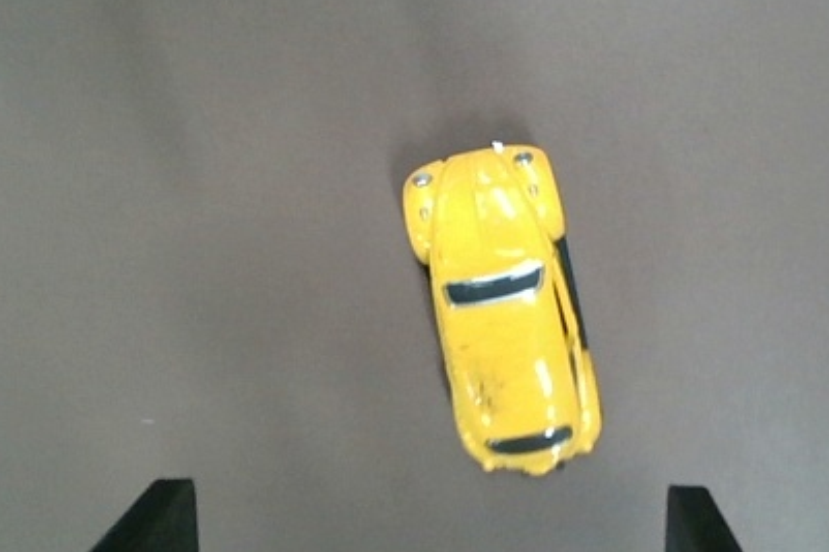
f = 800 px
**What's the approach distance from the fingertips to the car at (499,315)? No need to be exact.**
Something like 7 cm.

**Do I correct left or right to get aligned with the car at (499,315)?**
My answer: right.

